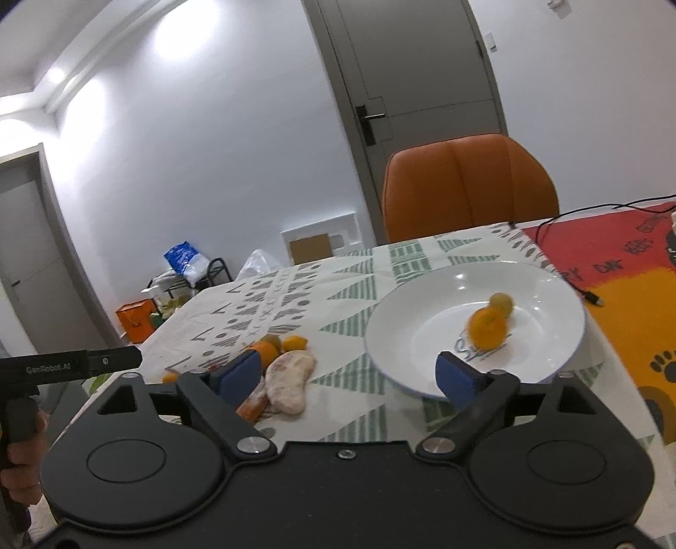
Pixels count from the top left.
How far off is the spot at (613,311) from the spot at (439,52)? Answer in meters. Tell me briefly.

~1.70 meters

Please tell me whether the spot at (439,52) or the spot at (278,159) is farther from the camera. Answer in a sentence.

The spot at (278,159) is further away.

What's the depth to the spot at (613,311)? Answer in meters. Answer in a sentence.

It's about 0.25 meters away.

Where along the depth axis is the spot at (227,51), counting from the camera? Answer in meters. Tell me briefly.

Somewhere near 1.45 meters.

